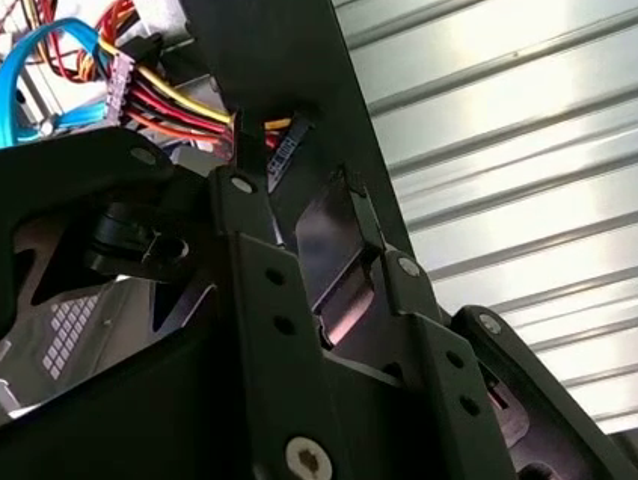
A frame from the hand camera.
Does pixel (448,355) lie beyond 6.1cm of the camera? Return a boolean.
true
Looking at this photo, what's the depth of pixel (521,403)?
About 11.3cm from the camera.
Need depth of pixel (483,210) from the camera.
Roughly 37.8cm.
